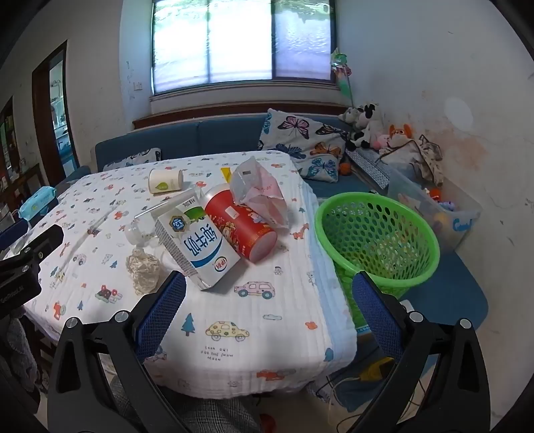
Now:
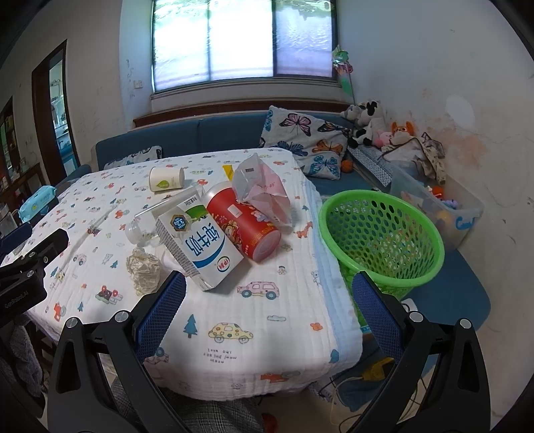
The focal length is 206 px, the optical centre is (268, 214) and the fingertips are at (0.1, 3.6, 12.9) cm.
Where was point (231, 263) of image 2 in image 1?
[228, 263]
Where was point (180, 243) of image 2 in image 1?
[179, 243]
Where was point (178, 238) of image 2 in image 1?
[177, 238]
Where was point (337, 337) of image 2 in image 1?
[332, 336]
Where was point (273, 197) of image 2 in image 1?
[270, 199]
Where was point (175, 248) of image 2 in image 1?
[174, 248]
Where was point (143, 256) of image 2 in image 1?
[142, 256]
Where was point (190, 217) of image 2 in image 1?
[188, 218]
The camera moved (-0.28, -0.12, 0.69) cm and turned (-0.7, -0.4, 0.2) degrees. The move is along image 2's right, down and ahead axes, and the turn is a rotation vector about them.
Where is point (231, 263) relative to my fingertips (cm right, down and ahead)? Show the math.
Same point in image 1: (228, 263)
Lens distortion: small
Without the rotation = (228, 263) rotated by (0.7, 0.4, -0.2) degrees = (230, 260)
Shift in y = 260 - 263 = -3 px, too small to triangulate
Estimated depth ≈ 25.2 cm
Right of the camera ≈ -4.7 cm
Down from the camera ≈ 6.2 cm
From the fingertips = (right, down, depth) - fingertips = (-4.7, 6.2, 25.2) - (0.1, 3.6, 12.9) = (-4.8, 2.6, 12.3) cm
Between the fingers? no
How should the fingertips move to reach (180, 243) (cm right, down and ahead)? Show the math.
Same point in image 1: (179, 243)
Lens distortion: small
Without the rotation = (179, 243) rotated by (0.7, 0.4, -0.2) degrees = (181, 241)
Shift in y = 241 - 243 = -2 px, too small to triangulate
Estimated depth ≈ 22.0 cm
Right of the camera ≈ -10.1 cm
Down from the camera ≈ 3.3 cm
From the fingertips = (right, down, depth) - fingertips = (-10.1, 3.3, 22.0) - (0.1, 3.6, 12.9) = (-10.2, -0.3, 9.1) cm
Between the fingers? no
